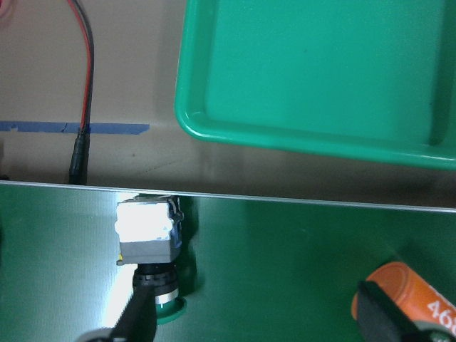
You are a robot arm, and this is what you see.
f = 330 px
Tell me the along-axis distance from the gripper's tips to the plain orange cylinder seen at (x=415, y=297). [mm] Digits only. 17
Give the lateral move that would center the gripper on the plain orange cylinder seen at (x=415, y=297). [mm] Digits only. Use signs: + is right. +89
